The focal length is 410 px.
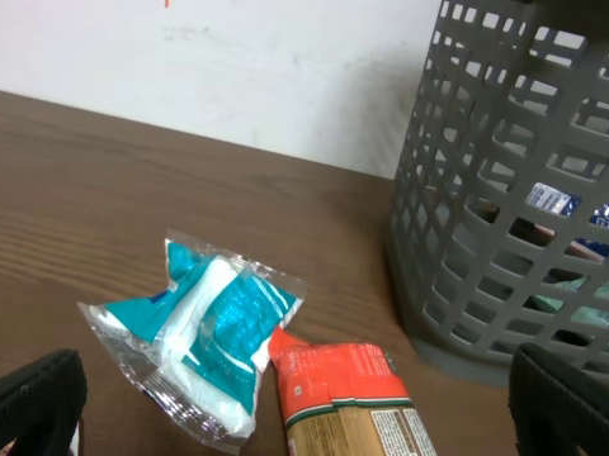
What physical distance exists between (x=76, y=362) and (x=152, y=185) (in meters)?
0.40

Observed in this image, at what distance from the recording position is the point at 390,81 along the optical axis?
0.55m

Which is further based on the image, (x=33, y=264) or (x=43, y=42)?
(x=43, y=42)

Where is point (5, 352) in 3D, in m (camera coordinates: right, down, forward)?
(-0.189, 0.079, 0.247)

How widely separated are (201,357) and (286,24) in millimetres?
443

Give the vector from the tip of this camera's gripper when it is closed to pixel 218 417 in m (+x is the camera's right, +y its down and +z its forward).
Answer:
(-0.037, 0.063, 0.112)

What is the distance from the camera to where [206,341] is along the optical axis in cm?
23.2

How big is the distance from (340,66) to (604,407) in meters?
0.53

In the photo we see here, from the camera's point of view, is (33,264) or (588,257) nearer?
(588,257)

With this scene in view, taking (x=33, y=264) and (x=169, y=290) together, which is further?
(x=33, y=264)

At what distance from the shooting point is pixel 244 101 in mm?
570

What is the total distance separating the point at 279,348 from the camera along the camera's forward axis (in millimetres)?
283

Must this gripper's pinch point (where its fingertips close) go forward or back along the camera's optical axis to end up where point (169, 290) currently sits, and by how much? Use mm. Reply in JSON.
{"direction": "forward", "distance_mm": 143}

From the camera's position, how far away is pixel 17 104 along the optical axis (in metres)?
0.54

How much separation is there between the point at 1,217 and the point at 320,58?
1.326ft

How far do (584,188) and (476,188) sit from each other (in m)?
0.05

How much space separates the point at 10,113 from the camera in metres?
0.52

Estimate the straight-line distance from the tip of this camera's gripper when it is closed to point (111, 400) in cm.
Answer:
19.2

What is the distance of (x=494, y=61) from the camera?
0.25 m

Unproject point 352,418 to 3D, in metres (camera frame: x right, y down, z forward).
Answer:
(0.026, 0.108, 0.234)

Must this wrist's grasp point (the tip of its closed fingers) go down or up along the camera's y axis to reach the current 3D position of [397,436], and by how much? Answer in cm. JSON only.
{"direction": "down", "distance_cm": 8.2}

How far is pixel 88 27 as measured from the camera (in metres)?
0.52

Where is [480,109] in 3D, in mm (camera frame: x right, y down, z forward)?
(106, -72, 255)

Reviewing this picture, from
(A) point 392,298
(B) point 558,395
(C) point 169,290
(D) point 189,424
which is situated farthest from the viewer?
(A) point 392,298

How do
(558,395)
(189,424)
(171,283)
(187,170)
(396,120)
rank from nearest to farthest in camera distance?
(558,395)
(189,424)
(171,283)
(187,170)
(396,120)

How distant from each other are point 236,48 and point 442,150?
13.56 inches

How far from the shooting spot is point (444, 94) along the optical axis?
0.32 metres
